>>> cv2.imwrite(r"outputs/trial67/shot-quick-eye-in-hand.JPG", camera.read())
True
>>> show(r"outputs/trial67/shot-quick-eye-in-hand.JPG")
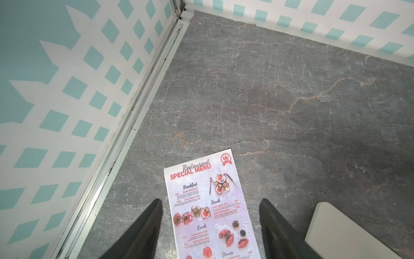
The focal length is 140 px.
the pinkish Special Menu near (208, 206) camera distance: 10.6 inches.
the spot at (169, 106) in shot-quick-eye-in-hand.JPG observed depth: 12.7 inches.
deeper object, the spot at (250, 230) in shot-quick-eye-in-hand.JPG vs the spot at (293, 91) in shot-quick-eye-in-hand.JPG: The spot at (293, 91) in shot-quick-eye-in-hand.JPG.
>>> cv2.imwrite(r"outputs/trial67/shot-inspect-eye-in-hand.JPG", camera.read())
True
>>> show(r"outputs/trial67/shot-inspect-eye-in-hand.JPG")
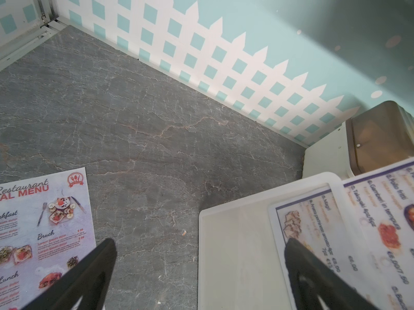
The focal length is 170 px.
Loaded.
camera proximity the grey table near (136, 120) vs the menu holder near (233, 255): The menu holder.
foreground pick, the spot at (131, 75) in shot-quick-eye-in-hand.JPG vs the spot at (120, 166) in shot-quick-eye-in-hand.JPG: The spot at (120, 166) in shot-quick-eye-in-hand.JPG.
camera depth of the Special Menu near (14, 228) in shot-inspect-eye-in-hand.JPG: 8.2 inches.
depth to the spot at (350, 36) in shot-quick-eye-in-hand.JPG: 13.4 inches.
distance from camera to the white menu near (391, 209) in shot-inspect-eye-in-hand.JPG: 5.9 inches.
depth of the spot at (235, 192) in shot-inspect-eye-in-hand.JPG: 14.9 inches.
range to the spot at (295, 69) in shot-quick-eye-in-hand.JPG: 12.7 inches.
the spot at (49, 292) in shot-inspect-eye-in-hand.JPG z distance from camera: 2.3 inches.
